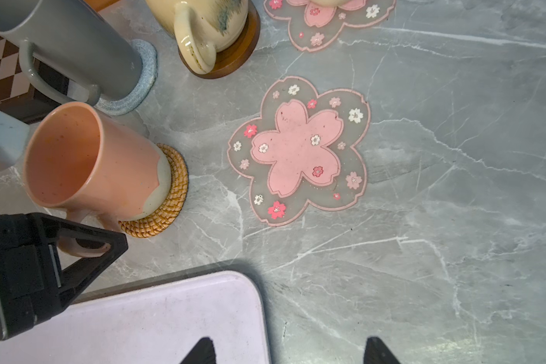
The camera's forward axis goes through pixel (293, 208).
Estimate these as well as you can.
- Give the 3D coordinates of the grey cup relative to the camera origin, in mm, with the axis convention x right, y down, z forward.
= [-236, -165, 246]
